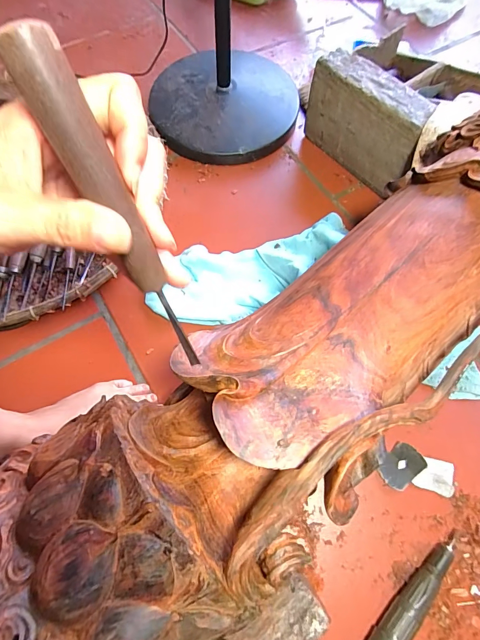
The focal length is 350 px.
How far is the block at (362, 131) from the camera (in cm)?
56.6
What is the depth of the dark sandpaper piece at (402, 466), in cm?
42.6
